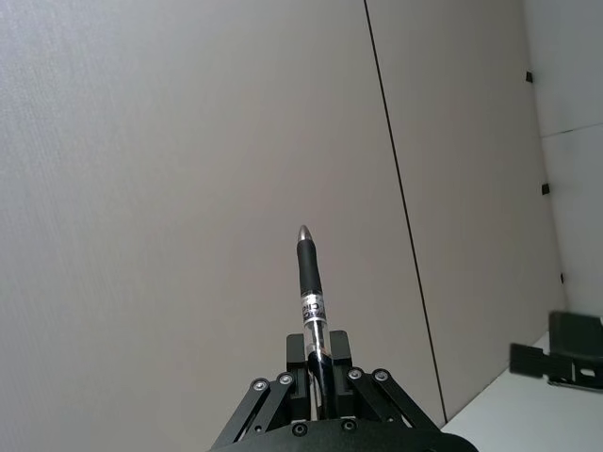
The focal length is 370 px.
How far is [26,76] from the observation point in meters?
0.258

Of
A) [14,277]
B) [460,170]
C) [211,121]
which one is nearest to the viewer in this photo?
[14,277]

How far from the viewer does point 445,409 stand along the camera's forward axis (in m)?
0.502

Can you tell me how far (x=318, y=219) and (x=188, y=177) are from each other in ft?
0.468

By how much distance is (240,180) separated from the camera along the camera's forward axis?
346mm

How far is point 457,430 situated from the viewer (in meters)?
0.486

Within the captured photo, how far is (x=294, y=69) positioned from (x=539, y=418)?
539 millimetres

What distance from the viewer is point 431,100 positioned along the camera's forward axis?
0.509 m

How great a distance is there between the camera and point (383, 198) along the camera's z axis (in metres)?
0.452

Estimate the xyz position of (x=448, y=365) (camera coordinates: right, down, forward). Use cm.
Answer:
(20.2, 20.1, 51.1)

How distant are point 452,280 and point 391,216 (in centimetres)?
15.1

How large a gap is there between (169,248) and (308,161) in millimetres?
167

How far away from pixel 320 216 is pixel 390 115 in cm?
16.9

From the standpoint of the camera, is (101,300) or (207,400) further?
(207,400)

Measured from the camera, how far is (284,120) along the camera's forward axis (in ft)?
1.228

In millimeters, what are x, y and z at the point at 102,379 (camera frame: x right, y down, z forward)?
(-149, 119, 274)

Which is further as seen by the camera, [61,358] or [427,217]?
[427,217]

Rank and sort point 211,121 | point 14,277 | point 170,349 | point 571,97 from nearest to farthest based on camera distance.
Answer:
point 14,277
point 170,349
point 211,121
point 571,97

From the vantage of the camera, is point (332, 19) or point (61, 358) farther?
point (332, 19)

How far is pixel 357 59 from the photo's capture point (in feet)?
1.427

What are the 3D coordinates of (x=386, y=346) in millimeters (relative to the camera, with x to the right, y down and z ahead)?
(100, 150, 443)

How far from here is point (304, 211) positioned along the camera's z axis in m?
0.385

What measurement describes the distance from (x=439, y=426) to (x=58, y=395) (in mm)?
452
